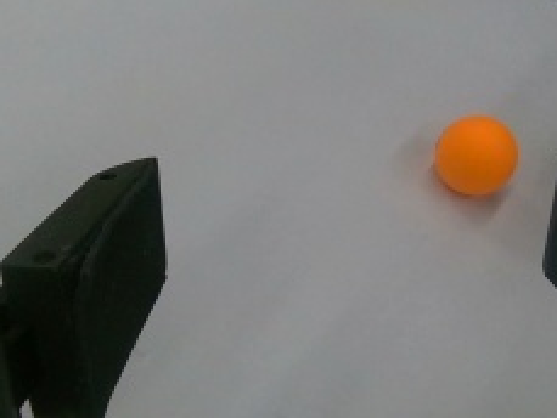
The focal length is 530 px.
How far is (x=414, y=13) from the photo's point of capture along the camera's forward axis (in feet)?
1.17

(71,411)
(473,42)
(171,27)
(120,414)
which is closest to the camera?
(71,411)

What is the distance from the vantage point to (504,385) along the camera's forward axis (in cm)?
21.8

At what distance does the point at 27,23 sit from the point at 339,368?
0.25 meters

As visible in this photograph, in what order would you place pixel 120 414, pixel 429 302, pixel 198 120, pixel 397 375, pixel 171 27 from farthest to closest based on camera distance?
1. pixel 171 27
2. pixel 198 120
3. pixel 429 302
4. pixel 397 375
5. pixel 120 414

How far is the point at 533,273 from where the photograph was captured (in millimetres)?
250

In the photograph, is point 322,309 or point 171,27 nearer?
point 322,309

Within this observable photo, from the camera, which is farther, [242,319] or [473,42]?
[473,42]

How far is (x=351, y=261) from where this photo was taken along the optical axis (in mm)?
240

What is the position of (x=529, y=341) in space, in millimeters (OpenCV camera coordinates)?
(111, 58, 230)

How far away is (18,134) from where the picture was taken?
0.26 metres

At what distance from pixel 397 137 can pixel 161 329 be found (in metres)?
0.16

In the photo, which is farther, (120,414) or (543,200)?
(543,200)

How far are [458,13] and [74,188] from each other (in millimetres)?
284

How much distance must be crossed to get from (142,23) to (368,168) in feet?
0.53

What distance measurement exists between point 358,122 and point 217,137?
0.259 feet

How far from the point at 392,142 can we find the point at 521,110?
0.313 ft

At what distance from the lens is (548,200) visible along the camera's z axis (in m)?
0.28

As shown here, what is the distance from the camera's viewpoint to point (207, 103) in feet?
0.93

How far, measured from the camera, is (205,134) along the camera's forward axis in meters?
0.27

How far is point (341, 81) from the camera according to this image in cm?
30.7

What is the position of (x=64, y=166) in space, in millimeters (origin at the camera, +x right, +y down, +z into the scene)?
(-99, -20, 248)

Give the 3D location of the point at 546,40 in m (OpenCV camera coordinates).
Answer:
(0.190, -0.120, 0.360)
